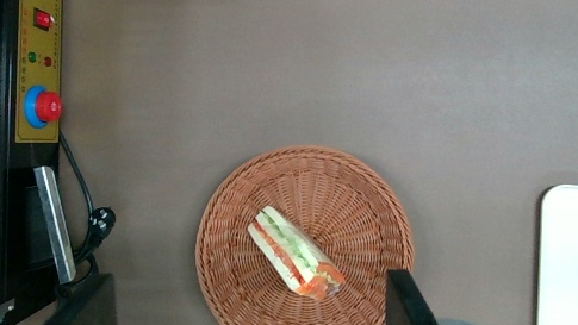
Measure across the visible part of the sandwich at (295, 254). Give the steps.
Real size ≈ 5.5 cm
Opposite edges: (278, 272), (310, 240)
Apparent size = √((310 - 278)² + (272 - 240)²) = 45 px
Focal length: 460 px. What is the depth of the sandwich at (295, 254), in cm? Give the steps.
Distance from the camera = focal length × real size / apparent size = 460 × 5.5 / 45 = 56.2 cm
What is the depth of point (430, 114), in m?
0.69
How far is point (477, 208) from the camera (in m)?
0.68
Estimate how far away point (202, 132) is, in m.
0.69
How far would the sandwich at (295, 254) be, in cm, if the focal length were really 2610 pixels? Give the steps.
Distance from the camera = focal length × real size / apparent size = 2610 × 5.5 / 45 = 319.0 cm
